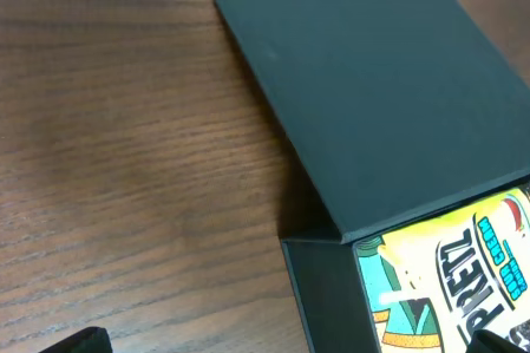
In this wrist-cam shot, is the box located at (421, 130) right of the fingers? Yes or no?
Yes

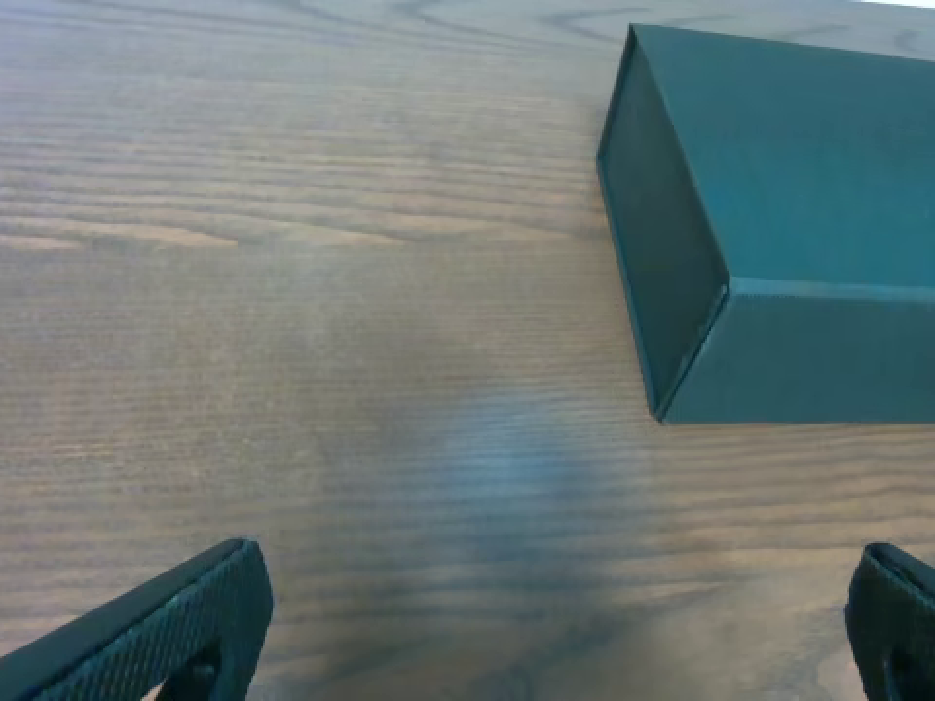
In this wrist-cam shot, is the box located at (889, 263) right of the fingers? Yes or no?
Yes

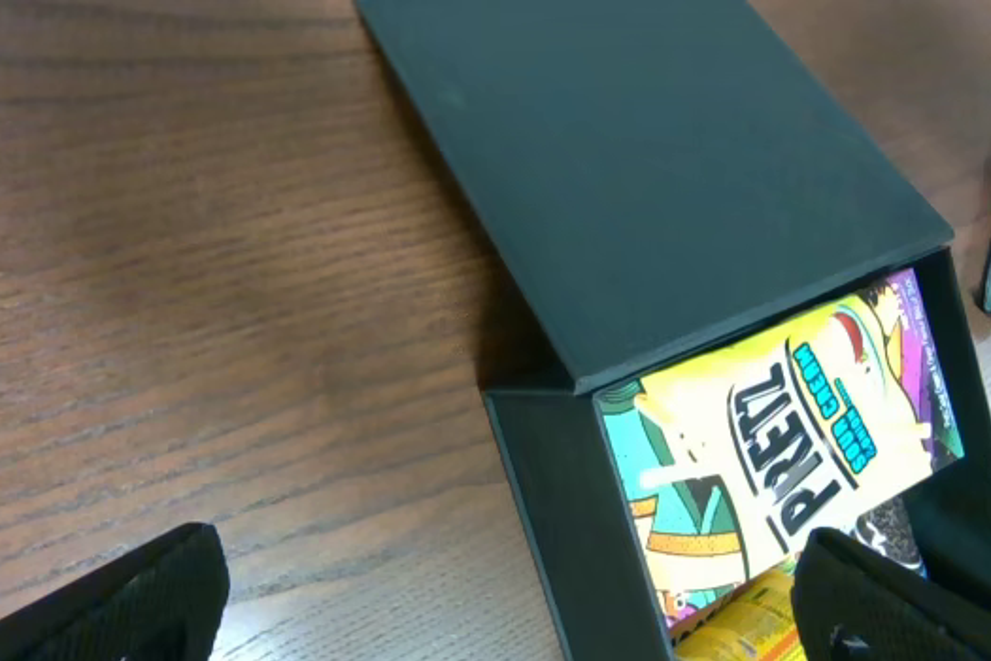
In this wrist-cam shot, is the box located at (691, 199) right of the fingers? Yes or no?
Yes

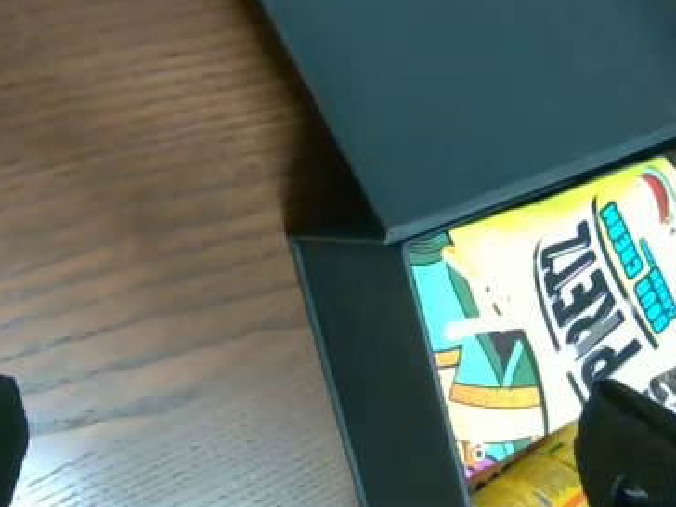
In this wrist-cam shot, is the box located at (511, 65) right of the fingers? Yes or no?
Yes

